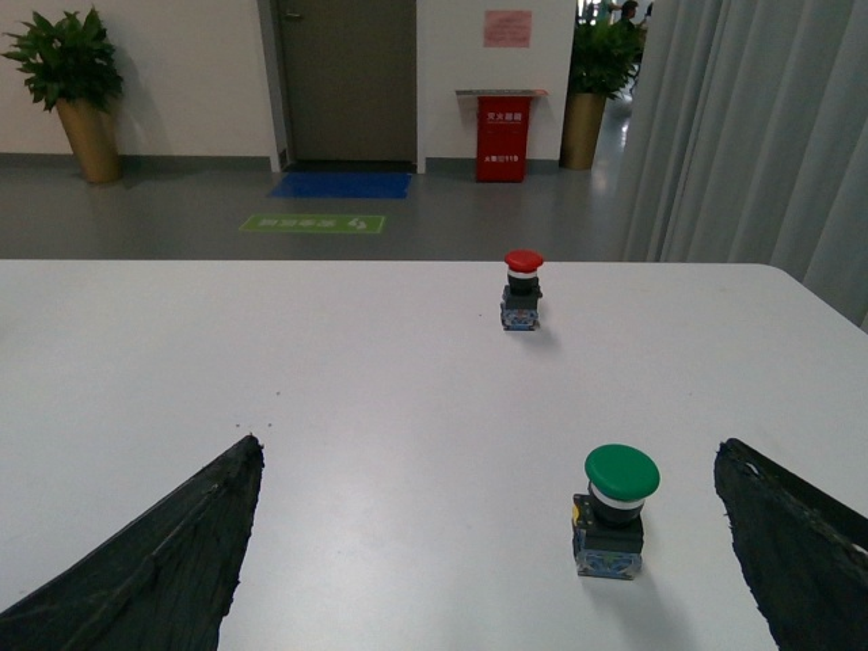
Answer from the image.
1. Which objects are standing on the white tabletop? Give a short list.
a red push button, a green push button
2. Along the gripper's pointing direction, how far is the fingertip plane from the green-capped switch at (613, 509)?
10.3 cm
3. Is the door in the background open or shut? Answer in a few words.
It is shut.
4. For alignment with the green-capped switch at (613, 509), would you move the gripper left or right?
right
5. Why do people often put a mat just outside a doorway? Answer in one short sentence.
A mat lets people wipe dirt and water off their shoes before going in.
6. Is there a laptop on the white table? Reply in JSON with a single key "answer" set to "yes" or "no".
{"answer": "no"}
